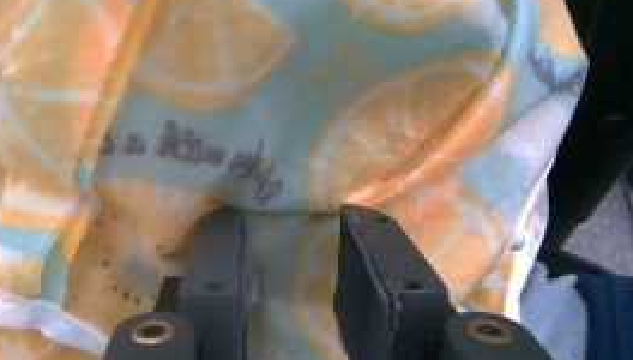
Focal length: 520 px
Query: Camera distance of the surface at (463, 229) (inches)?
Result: 5.0
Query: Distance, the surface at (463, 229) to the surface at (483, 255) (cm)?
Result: 0.8
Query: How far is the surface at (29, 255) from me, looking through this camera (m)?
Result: 0.080
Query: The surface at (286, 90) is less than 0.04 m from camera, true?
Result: No
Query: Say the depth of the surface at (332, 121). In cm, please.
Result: 10.8
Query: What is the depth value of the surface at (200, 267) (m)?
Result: 0.080
